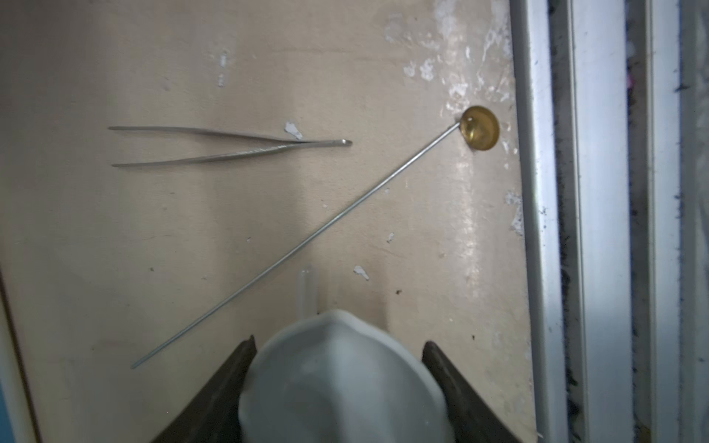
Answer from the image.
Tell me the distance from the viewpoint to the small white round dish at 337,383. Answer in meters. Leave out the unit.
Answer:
0.075
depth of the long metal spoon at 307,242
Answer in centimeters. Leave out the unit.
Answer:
13.8
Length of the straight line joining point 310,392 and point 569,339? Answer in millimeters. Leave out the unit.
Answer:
138
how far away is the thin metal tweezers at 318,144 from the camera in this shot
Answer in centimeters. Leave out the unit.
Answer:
13.0
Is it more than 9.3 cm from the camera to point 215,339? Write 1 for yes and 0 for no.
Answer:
1
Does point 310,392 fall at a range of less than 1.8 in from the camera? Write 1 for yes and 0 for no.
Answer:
0
